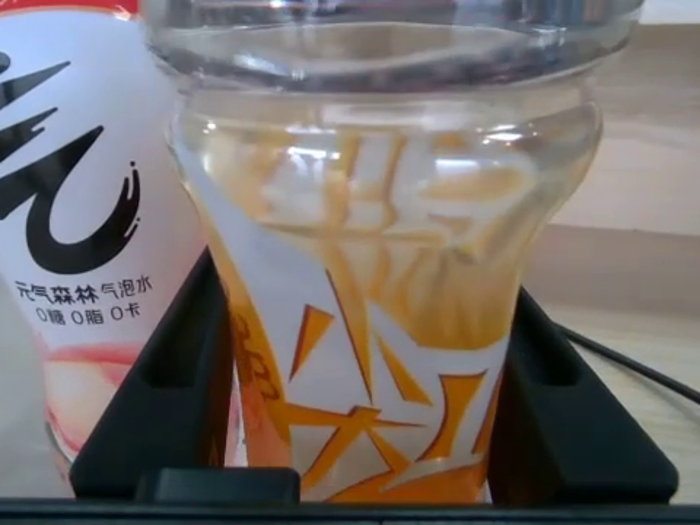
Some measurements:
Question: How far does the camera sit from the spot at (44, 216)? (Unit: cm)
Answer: 10.1 cm

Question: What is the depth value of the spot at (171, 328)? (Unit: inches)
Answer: 3.6 in

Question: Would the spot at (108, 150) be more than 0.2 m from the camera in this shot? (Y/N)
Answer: N

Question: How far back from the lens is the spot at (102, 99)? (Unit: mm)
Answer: 96 mm

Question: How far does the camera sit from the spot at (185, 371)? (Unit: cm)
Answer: 8.6 cm

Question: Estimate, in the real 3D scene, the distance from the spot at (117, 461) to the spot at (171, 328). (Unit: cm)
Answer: 3.0 cm

